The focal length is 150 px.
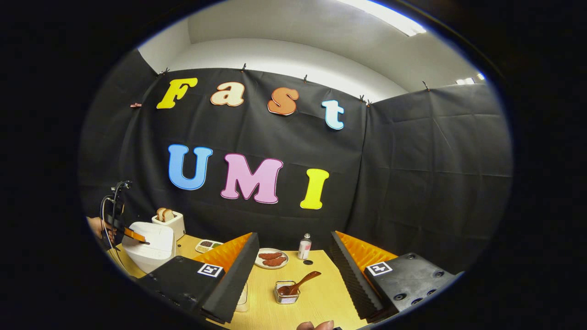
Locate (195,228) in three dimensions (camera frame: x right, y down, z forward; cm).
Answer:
(-66.9, 46.9, 75.3)

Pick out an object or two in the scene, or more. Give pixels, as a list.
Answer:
- rice cooker (149, 245)
- wire chopstick holder (286, 293)
- wooden table (320, 298)

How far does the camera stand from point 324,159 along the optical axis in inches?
38.89

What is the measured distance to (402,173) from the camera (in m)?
0.758

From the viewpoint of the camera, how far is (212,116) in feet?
2.609

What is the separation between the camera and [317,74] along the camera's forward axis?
1181 millimetres

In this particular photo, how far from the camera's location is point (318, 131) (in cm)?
99.4

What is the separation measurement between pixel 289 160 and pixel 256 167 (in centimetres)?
20.9

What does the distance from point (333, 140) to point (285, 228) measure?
2.529ft

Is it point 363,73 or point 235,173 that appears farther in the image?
point 363,73

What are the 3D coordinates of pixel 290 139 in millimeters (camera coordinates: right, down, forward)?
(-18, -214, 932)

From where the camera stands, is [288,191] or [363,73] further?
[363,73]

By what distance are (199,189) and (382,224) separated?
1196 millimetres

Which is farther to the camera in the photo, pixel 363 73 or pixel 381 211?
pixel 363 73

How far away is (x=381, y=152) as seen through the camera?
94.7cm

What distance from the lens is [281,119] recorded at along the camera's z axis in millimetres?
927

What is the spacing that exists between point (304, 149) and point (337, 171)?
0.296 meters

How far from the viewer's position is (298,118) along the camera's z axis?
958mm
